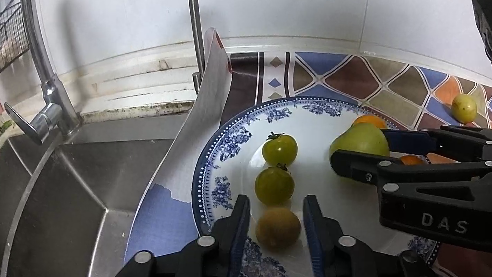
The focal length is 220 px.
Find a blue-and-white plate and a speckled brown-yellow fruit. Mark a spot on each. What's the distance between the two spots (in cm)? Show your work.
Blue-and-white plate: at (230, 162), depth ~ 17.6 cm
Speckled brown-yellow fruit: at (277, 230), depth ~ 12.1 cm
Gap across the image ~ 5.3 cm
Depth gap = 17.6 - 12.1 = 5.5 cm
Straight-line distance = sqrt(gap across the image**2 + depth gap**2) = sqrt(5.3**2 + 5.5**2) = 7.6 cm
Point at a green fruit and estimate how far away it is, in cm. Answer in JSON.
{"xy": [363, 138], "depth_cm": 14.2}
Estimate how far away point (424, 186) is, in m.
0.076
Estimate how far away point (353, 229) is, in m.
0.141
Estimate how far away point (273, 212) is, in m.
0.127
